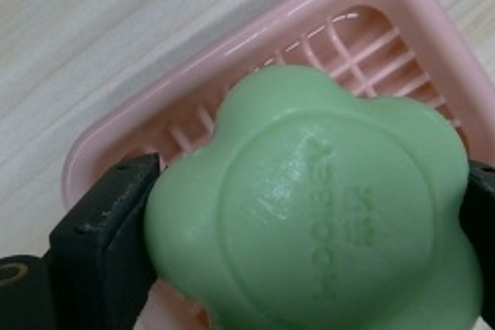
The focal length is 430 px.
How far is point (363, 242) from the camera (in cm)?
7.2
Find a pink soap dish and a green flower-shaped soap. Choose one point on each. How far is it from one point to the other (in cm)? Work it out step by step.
Pink soap dish: pixel (361, 26), depth ≈ 14.7 cm
Green flower-shaped soap: pixel (304, 234), depth ≈ 7.2 cm
Gap across the image ≈ 6.4 cm
Depth gap = 14.7 − 7.2 = 7.5 cm
Distance = √(gap across the image² + depth gap²) = √(6.4² + 7.5²) = 9.9 cm
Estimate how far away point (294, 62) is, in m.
0.15
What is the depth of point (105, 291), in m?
0.07
